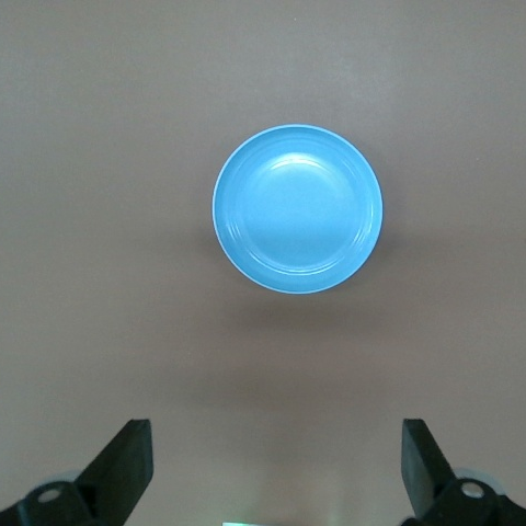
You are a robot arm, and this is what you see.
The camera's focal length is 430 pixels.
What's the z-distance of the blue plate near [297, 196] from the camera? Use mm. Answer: 505 millimetres
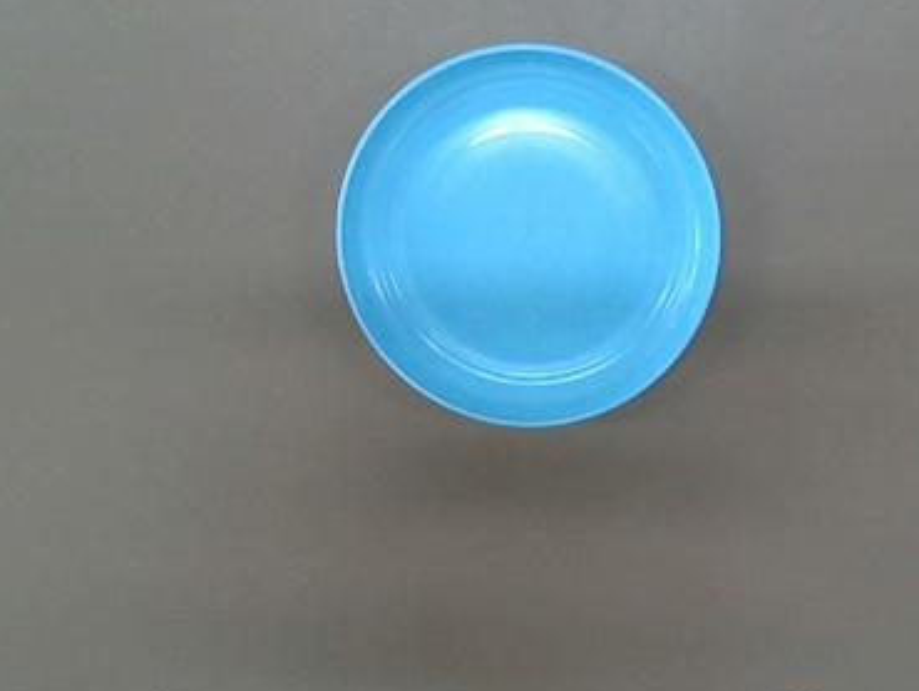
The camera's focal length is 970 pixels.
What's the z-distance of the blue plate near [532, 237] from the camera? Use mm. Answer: 511 millimetres
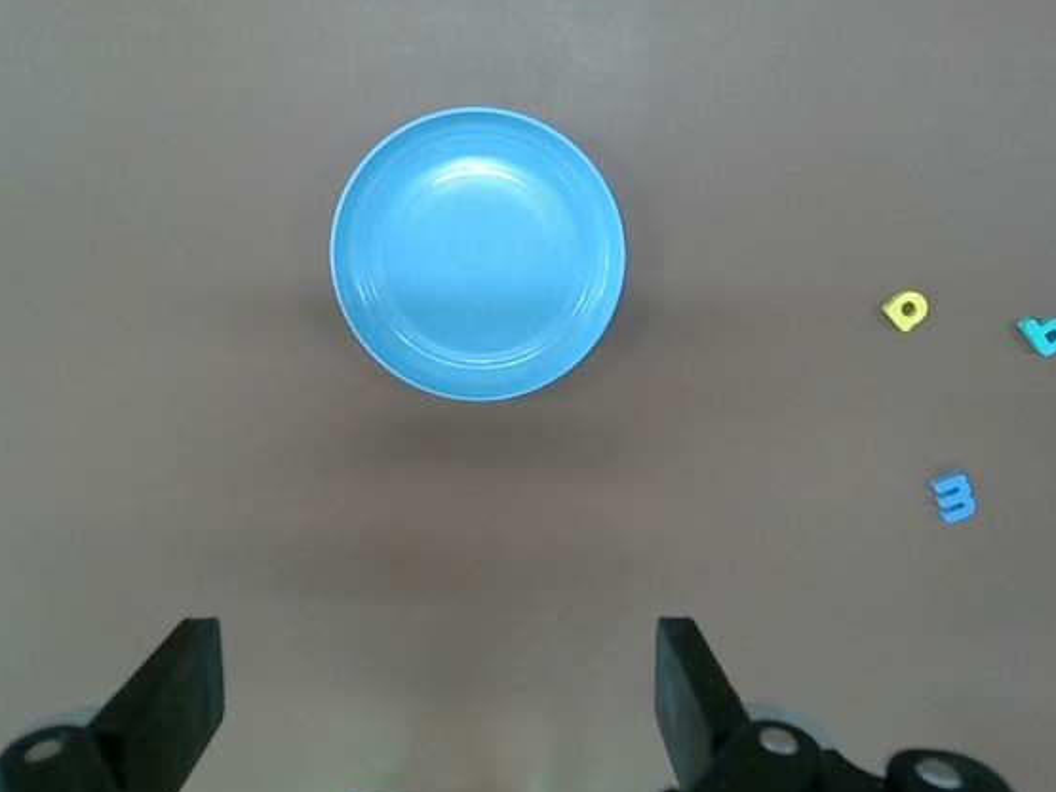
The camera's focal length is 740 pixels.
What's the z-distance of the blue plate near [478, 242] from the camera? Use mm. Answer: 508 millimetres
